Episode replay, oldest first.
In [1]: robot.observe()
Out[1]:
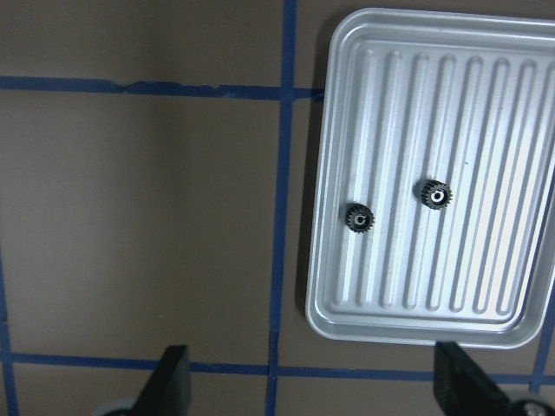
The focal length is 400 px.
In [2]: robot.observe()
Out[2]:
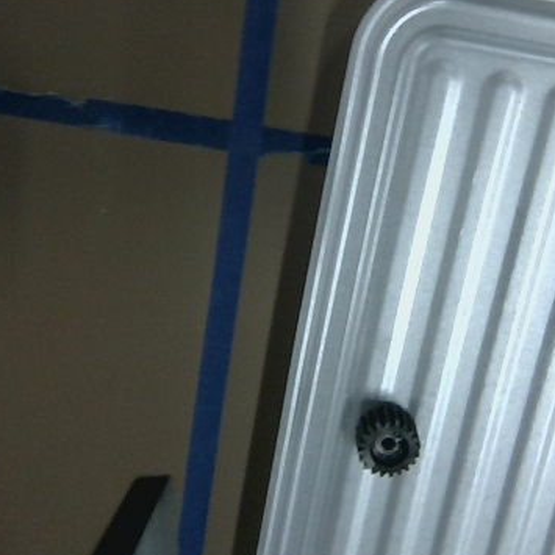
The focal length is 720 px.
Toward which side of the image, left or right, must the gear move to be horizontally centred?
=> left
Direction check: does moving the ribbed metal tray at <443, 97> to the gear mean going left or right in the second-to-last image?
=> left
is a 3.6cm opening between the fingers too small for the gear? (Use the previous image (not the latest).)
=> no
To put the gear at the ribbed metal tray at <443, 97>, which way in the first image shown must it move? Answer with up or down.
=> up
